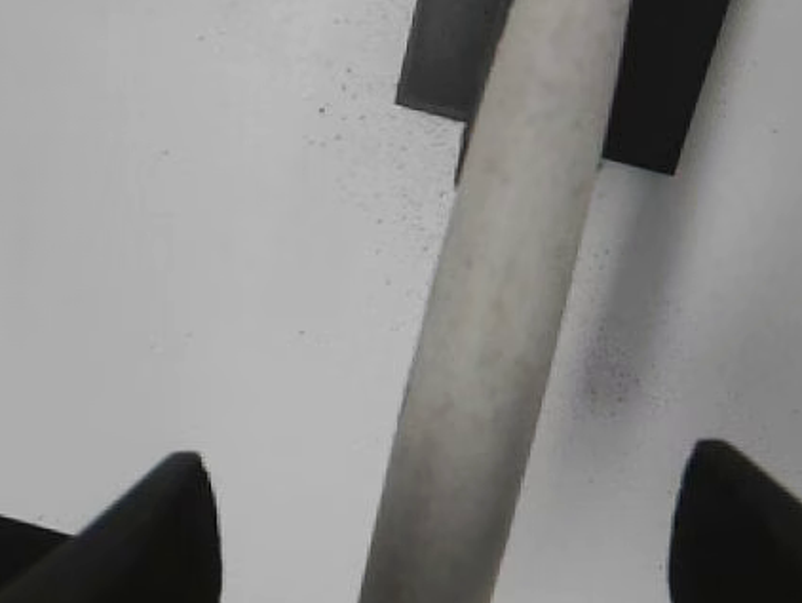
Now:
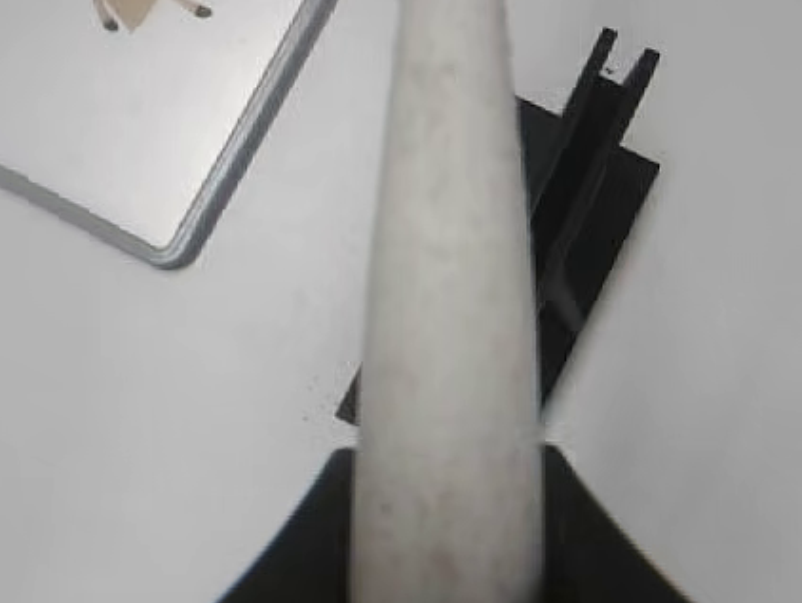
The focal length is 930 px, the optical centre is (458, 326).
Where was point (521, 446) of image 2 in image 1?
moved
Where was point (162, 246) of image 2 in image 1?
out of view
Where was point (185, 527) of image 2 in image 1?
[227, 309]
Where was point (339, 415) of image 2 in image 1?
[400, 102]
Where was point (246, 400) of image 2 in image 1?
[258, 111]
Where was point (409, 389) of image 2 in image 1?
moved
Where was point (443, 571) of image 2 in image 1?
moved
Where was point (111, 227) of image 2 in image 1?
out of view
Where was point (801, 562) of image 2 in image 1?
out of view
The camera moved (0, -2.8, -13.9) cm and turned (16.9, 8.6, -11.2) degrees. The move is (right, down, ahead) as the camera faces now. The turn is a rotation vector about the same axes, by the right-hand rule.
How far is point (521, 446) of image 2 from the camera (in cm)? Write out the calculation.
In image 1: it moved, so can't triangulate
Estimated depth ≈ 9.3 cm
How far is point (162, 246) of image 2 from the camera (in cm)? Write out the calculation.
In image 1: out of view, so can't triangulate
Estimated depth ≈ 39.4 cm
